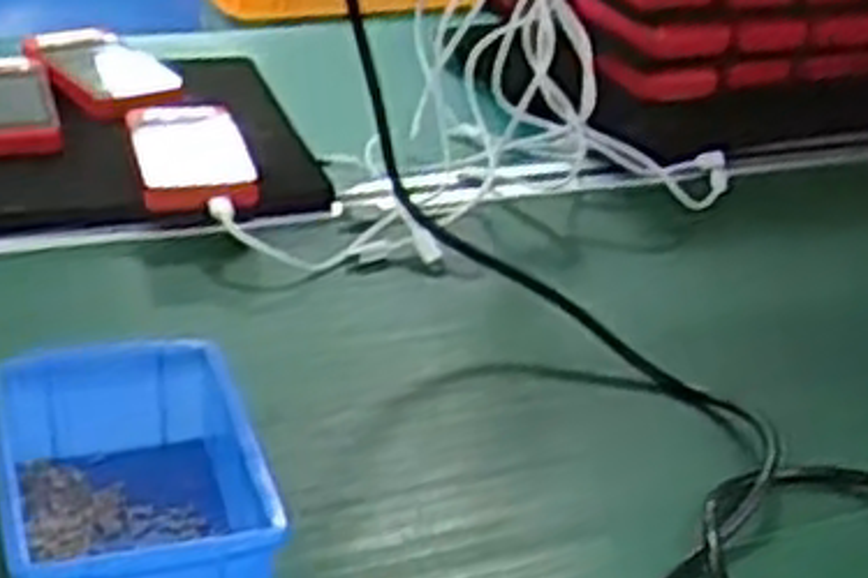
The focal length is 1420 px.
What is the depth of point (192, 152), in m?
0.857
